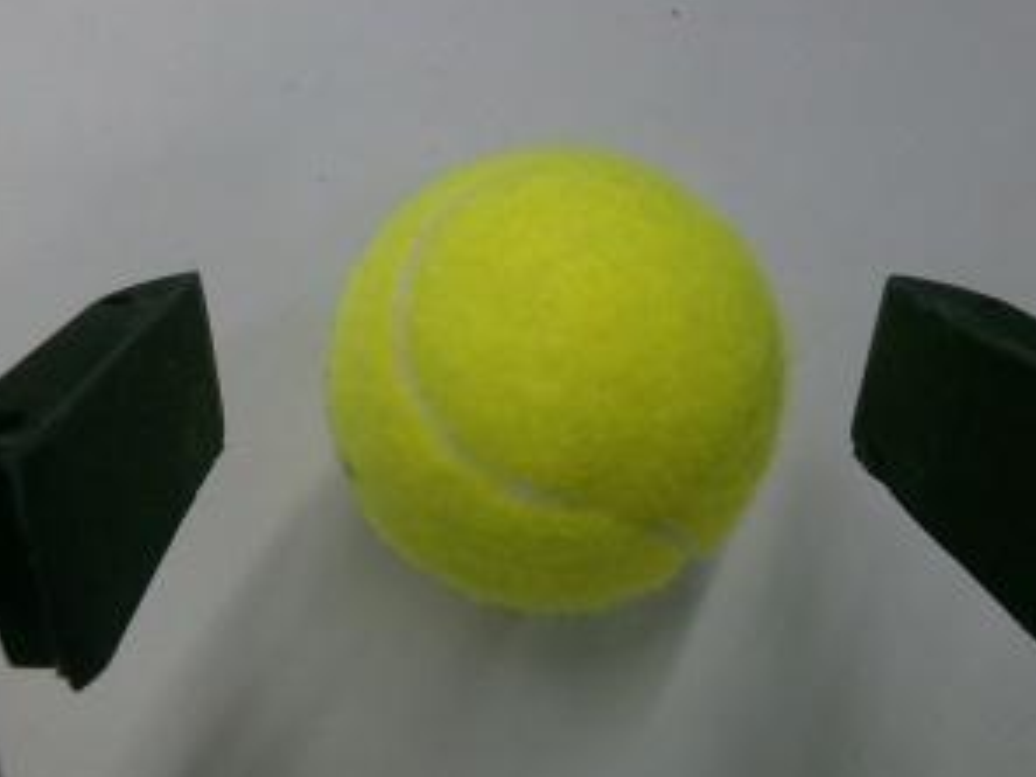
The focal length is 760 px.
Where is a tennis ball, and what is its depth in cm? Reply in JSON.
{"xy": [558, 344], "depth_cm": 8.6}
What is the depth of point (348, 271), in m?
0.159
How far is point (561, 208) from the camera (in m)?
0.091
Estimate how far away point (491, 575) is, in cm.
9.7
